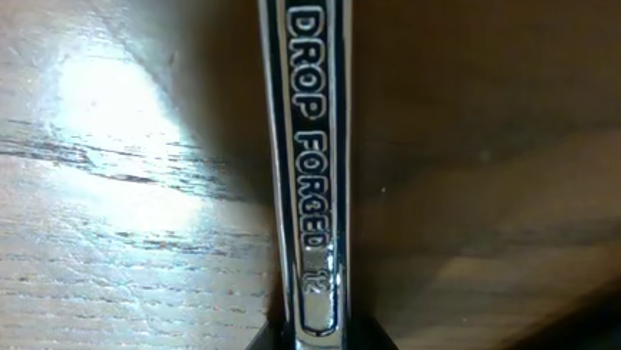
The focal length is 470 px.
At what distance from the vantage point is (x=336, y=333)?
80mm

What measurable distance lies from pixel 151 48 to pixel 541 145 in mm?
58

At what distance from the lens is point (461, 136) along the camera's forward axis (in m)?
0.069

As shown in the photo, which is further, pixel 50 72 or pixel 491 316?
pixel 491 316

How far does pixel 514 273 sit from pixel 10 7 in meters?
0.090

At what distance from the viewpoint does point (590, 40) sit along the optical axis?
0.061m

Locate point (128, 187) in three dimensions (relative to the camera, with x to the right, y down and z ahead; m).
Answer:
(-0.029, 0.002, 0.074)

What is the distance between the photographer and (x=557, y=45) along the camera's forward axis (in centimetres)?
6.1

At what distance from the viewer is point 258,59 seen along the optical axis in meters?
0.061

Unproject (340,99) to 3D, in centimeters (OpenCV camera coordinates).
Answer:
(0.4, -1.0, 6.0)

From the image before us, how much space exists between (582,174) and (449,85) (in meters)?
0.029

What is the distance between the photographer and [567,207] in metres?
0.077

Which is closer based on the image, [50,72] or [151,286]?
[50,72]

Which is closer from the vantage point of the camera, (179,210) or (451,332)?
(179,210)

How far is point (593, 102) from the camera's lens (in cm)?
6.6

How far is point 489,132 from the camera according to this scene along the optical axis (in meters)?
0.069

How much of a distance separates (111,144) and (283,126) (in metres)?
0.027

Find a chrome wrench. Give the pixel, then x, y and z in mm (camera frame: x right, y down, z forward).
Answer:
[306, 112], at (-1, -8, 60)
